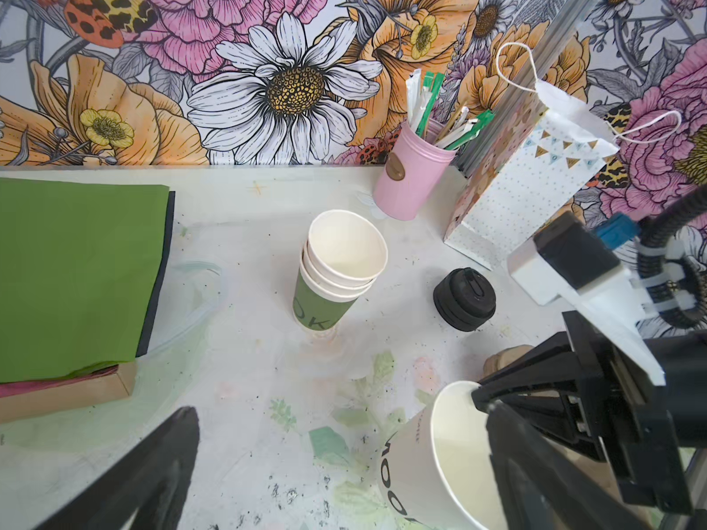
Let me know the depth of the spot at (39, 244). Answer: 28.4 cm.
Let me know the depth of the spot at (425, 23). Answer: 51.9 cm.
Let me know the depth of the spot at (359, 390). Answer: 37.4 cm.
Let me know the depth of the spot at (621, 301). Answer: 17.2 cm.
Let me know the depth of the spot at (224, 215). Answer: 45.5 cm.
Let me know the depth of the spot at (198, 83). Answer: 42.9 cm.
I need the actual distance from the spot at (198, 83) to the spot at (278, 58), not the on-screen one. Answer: 12.6 cm.
